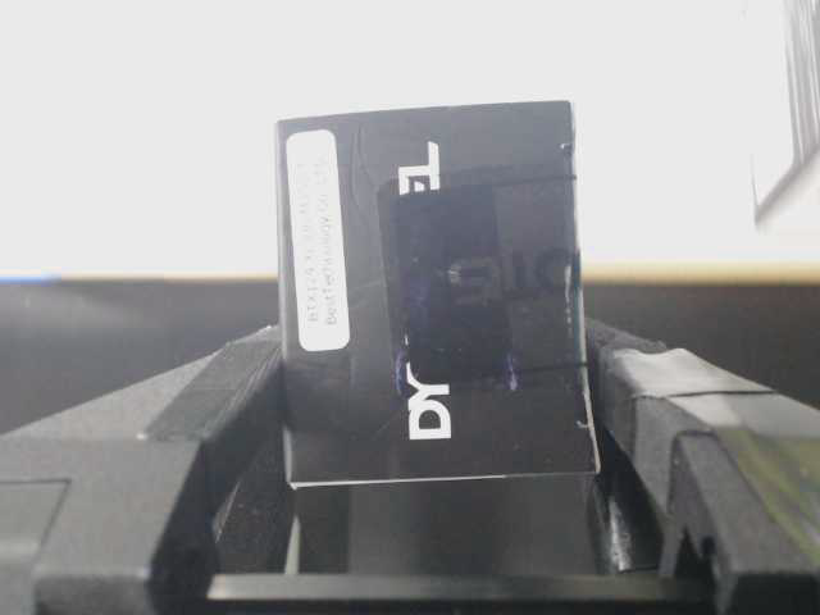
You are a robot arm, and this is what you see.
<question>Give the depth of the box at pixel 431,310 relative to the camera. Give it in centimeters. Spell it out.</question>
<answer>twelve centimetres</answer>
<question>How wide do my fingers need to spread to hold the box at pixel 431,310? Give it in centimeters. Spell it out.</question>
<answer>four centimetres</answer>
